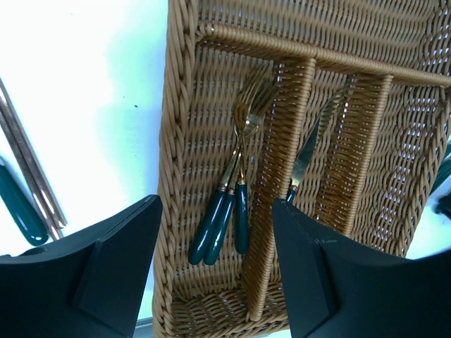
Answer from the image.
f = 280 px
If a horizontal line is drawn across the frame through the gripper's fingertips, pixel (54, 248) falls below it.
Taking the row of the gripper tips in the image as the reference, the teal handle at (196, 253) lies below it.
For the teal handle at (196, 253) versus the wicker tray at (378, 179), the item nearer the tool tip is the teal handle.
